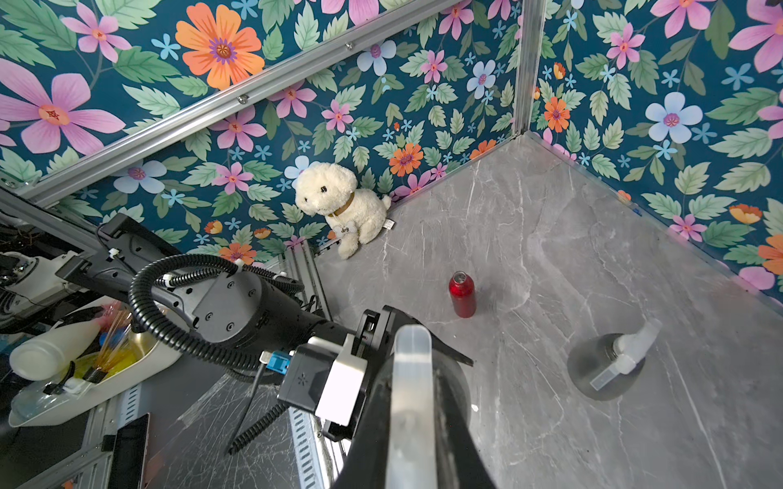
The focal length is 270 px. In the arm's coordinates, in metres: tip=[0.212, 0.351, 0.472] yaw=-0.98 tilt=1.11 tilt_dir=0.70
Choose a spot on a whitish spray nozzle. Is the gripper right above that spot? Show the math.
Whitish spray nozzle: at (411, 381)
Going straight down, the gripper lands at: (405, 395)
Gap right in the picture ≈ 0.006 m
Gap up in the picture ≈ 0.000 m
Picture right, in the arm's axes = (cos(yaw), sin(yaw)) = (cos(-0.98), sin(-0.98)) = (0.557, -0.830)
Picture up, in the arm's axes = (-sin(yaw), cos(yaw)) = (0.830, 0.557)
Move = gap right × picture right + gap up × picture up = 0.006 × (0.557, -0.830) + 0.000 × (0.830, 0.557) = (0.003, -0.005) m
New position = tip + move = (0.212, 0.351) + (0.003, -0.005) = (0.215, 0.346) m
Distance to move = √(0.003² + (-0.005)²) = 0.006 m
Lined up (within 0.02 m)? 0.006 < 0.02, so yes
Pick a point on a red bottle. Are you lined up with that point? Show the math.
Red bottle: at (461, 294)
Going straight down, the gripper lands at: (405, 395)
Gap right in the picture ≈ 0.021 m
Gap up in the picture ≈ 0.205 m
Picture right, in the arm's axes = (cos(yaw), sin(yaw)) = (cos(-0.98), sin(-0.98)) = (0.557, -0.830)
Picture up, in the arm's axes = (-sin(yaw), cos(yaw)) = (0.830, 0.557)
Move = gap right × picture right + gap up × picture up = 0.021 × (0.557, -0.830) + 0.205 × (0.830, 0.557) = (0.182, 0.097) m
New position = tip + move = (0.212, 0.351) + (0.182, 0.097) = (0.394, 0.448) m
Distance to move = √(0.182² + 0.097²) = 0.206 m
Lined up (within 0.02 m)? 0.206 ≥ 0.02, so no
